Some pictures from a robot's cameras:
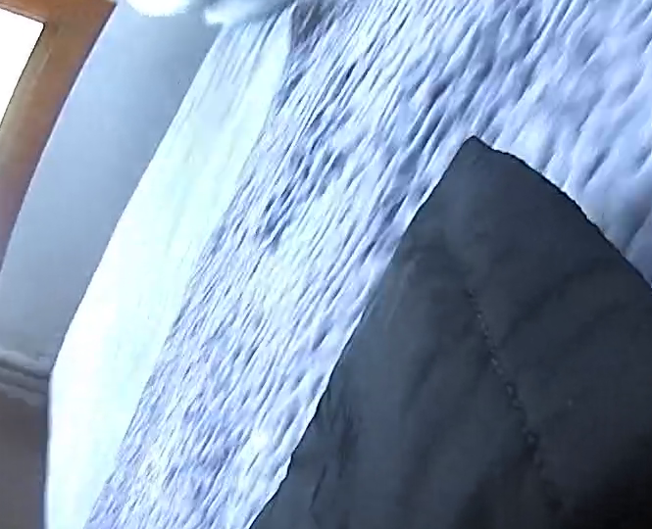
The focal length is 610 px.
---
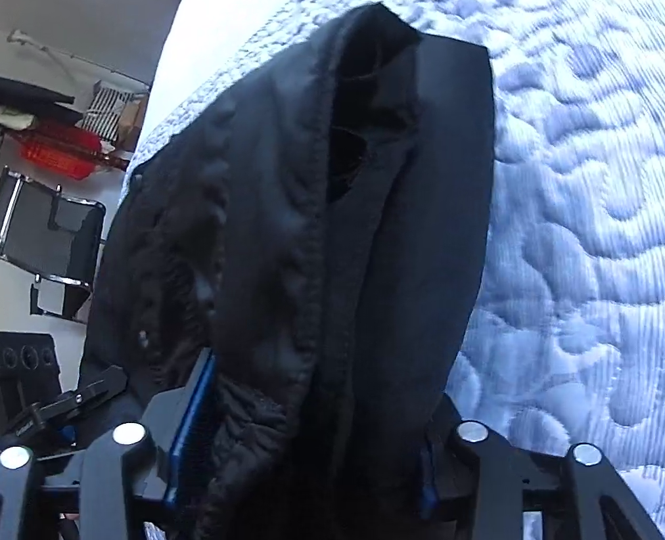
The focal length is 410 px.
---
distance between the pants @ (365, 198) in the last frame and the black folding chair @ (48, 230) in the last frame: 92.1 inches.
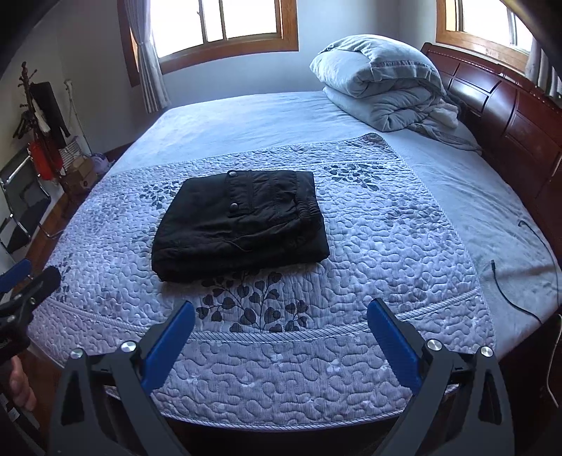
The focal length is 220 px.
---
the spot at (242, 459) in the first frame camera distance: 15.9 inches.
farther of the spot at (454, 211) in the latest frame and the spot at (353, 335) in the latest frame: The spot at (454, 211) in the latest frame.
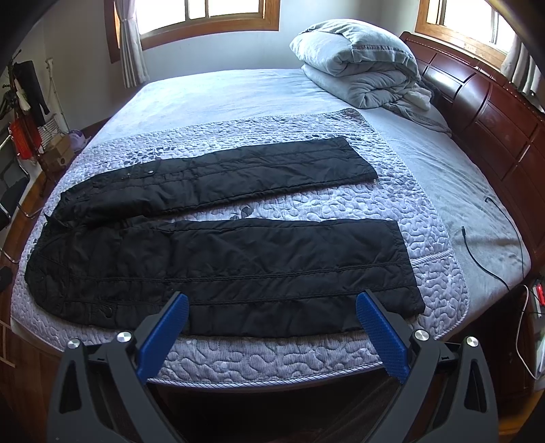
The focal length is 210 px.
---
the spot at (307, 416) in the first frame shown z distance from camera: 13.4 inches.
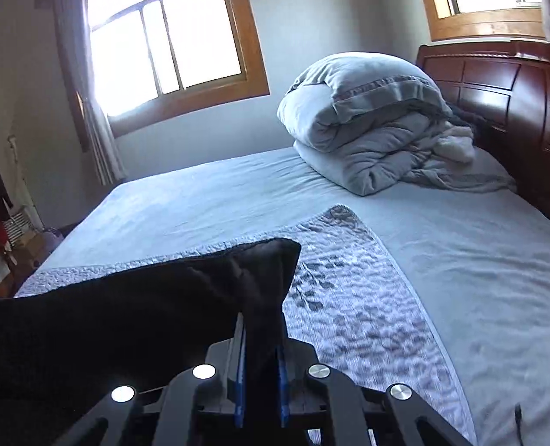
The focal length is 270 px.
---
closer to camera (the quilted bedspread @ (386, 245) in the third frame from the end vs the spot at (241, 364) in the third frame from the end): The spot at (241, 364) in the third frame from the end.
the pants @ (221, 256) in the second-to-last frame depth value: 14.3 inches.
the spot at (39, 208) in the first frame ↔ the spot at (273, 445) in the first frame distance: 84.3 inches.
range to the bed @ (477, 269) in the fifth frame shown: 17.3 inches.
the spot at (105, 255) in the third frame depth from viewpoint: 17.3 inches.
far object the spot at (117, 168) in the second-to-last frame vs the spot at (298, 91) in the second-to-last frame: The spot at (298, 91) in the second-to-last frame.
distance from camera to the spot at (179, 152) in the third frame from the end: 33.0 inches.
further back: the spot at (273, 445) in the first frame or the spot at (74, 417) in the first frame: The spot at (74, 417) in the first frame.
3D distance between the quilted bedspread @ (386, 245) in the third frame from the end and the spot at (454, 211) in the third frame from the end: 11.7 inches.
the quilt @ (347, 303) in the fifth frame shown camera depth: 17.7 inches.
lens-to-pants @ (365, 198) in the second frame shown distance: 3.7 inches.
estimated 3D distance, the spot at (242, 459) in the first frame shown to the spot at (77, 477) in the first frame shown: 33.0 inches.
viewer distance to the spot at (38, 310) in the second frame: 70.4 inches.
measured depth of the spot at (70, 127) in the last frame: 74.5 inches.
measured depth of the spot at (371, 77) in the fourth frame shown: 29.9 inches.
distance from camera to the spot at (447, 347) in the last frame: 12.2 inches.
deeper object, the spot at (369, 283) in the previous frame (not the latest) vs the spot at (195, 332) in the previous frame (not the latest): The spot at (369, 283) in the previous frame (not the latest).
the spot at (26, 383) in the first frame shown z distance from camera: 88.9 inches.
